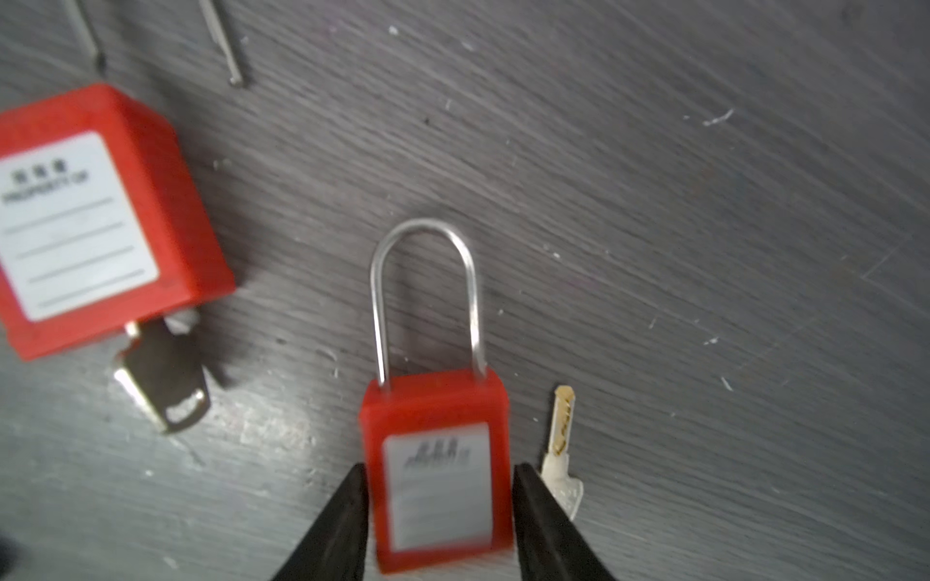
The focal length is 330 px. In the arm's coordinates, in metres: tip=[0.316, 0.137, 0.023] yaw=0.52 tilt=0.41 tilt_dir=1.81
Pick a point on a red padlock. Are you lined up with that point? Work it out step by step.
Red padlock: at (431, 418)
Going straight down, the gripper lands at: (440, 478)
Error right in the image ≈ -0.004 m
Error up in the image ≈ 0.021 m
Image right, in the arm's axes = (cos(yaw), sin(yaw)) = (cos(0.52), sin(0.52)) = (0.868, 0.497)
Image up, in the arm's axes = (-sin(yaw), cos(yaw)) = (-0.497, 0.868)
Move = error right × image right + error up × image up = -0.004 × (0.868, 0.497) + 0.021 × (-0.497, 0.868) = (-0.014, 0.016) m
New position = tip + move = (0.316, 0.137) + (-0.014, 0.016) = (0.302, 0.153) m
Length of the move = √((-0.014)² + 0.016²) = 0.021 m
Lined up (within 0.02 m)? 0.021 ≥ 0.02, so no
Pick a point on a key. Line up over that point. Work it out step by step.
Key: at (566, 487)
Going straight down, the gripper lands at: (440, 478)
Error right in the image ≈ 0.046 m
Error up in the image ≈ -0.016 m
Image right, in the arm's axes = (cos(yaw), sin(yaw)) = (cos(0.52), sin(0.52)) = (0.868, 0.497)
Image up, in the arm's axes = (-sin(yaw), cos(yaw)) = (-0.497, 0.868)
Move = error right × image right + error up × image up = 0.046 × (0.868, 0.497) + (-0.016) × (-0.497, 0.868) = (0.048, 0.009) m
New position = tip + move = (0.316, 0.137) + (0.048, 0.009) = (0.364, 0.146) m
Length of the move = √(0.048² + 0.009²) = 0.049 m
Already lined up (within 0.02 m)? 0.049 ≥ 0.02, so no
